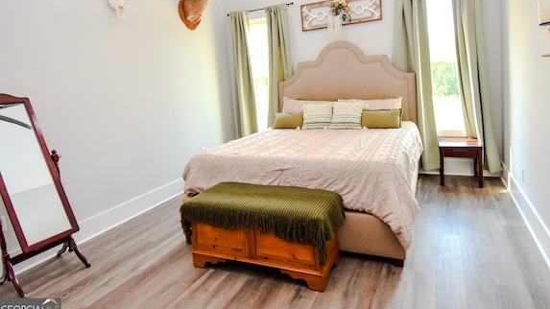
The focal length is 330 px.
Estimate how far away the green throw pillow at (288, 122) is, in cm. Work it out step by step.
Edge pixels: (274, 121), (303, 121)
True size ≈ 35.5 cm
Size in pixels = 303 - 274 = 29 px
Depth = focal length · true size / size in pixels = 330 · 35.5 / 29 = 404.0 cm
